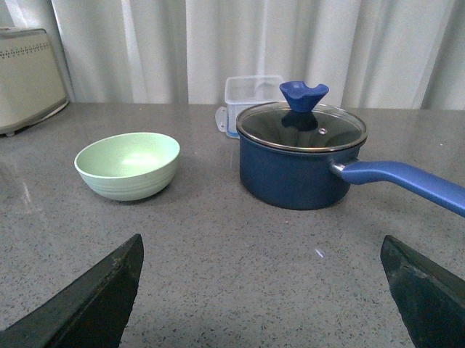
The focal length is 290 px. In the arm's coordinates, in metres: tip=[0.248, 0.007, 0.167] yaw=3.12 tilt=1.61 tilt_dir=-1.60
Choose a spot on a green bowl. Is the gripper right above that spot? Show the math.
Green bowl: pixel (131, 166)
Going straight down, the gripper lands: below the image
Offset right in the image: about -0.167 m
Offset up in the image: about 0.322 m
Image right, in the arm's axes = (cos(yaw), sin(yaw)) = (cos(3.12), sin(3.12)) = (-1.000, 0.022)
Image up, in the arm's axes = (-sin(yaw), cos(yaw)) = (-0.022, -1.000)
Move = offset right * image right + offset up * image up = -0.167 * (-1.000, 0.022) + 0.322 * (-0.022, -1.000) = (0.160, -0.326) m
Goal = tip + move = (0.248, 0.007) + (0.160, -0.326) = (0.408, -0.319) m
Distance to move = sqrt(0.160^2 + (-0.326)^2) = 0.363 m
Lined up (within 0.02 m)? 0.363 >= 0.02, so no
